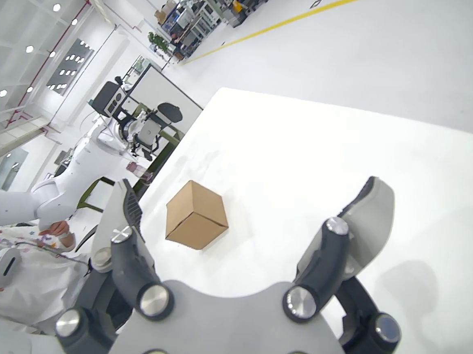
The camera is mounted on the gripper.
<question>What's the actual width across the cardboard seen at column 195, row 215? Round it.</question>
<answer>About 12 centimetres.</answer>
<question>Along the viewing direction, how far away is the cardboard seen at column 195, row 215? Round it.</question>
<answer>About 32 centimetres.</answer>
